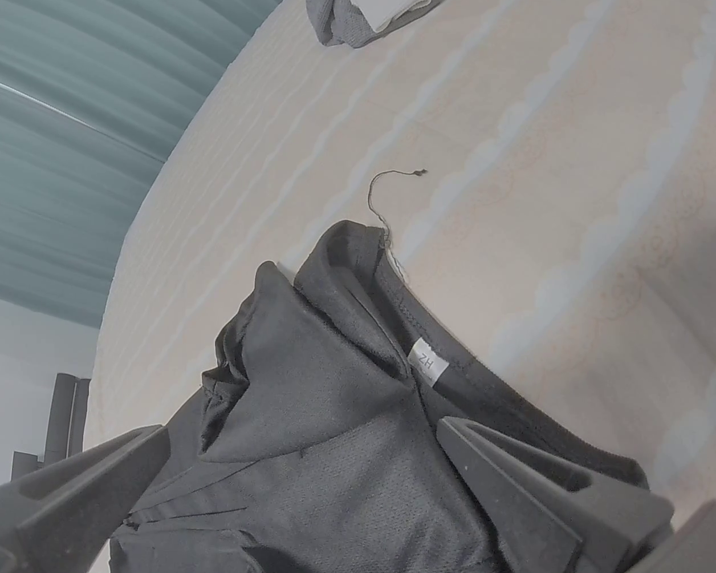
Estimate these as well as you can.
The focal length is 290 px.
depth of point (317, 53) ... 345mm.
point (88, 75)/point (256, 65) farther from lens ... Point (88, 75).
viewer distance to point (430, 265) ... 160mm.
estimated depth of point (449, 435) ... 92mm.
depth reading for point (484, 384) ... 124mm.
point-to-point distance point (317, 53)–point (449, 435) ... 456mm.
viewer distance to point (316, 440) ... 153mm.
true distance point (88, 75) to point (430, 265) ... 1707mm.
